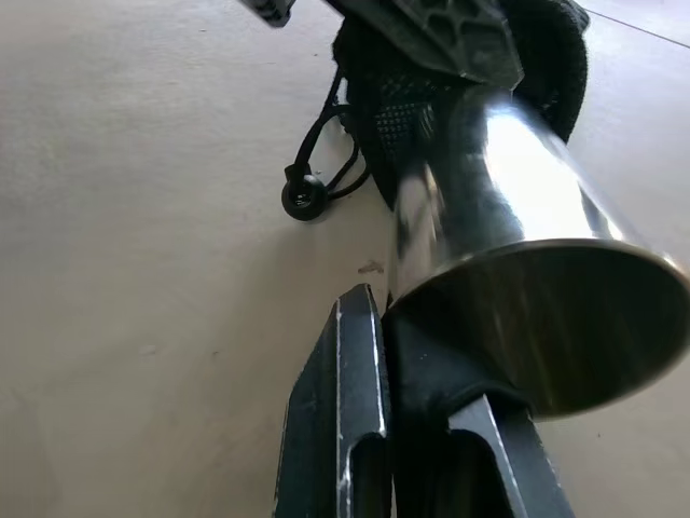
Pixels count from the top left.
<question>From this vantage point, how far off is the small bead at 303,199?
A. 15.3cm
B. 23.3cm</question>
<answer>A</answer>
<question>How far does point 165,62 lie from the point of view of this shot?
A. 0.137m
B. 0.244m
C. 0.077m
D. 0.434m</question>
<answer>B</answer>
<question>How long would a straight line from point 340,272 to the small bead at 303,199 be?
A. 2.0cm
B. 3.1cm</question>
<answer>B</answer>
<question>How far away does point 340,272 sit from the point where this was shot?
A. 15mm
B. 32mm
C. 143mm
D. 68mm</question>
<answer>C</answer>
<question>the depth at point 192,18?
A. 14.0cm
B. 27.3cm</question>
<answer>B</answer>
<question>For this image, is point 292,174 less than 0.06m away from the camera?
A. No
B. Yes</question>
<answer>A</answer>
